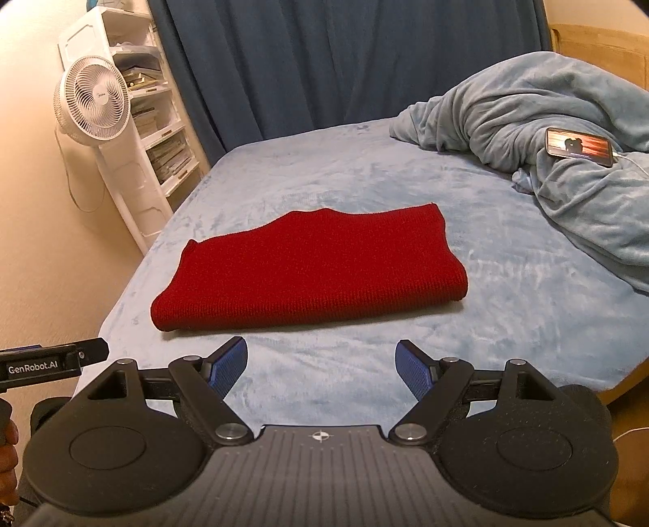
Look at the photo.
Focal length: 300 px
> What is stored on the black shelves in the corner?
The shelves are white; they hold stacks of what look like papers or books.
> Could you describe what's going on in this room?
A gripper is held in front of a bed with light blue bedding, where a folded red knitted item lies in the middle. A bunched-up blanket with a phone on it is at the right, and a white fan and shelves stand at the left in front of a pale wall and a dark blue curtain.
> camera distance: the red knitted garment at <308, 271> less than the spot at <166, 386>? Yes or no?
no
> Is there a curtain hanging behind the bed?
Yes, a dark blue curtain hangs behind it.
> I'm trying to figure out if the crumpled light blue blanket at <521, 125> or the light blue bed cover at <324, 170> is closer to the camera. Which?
the crumpled light blue blanket
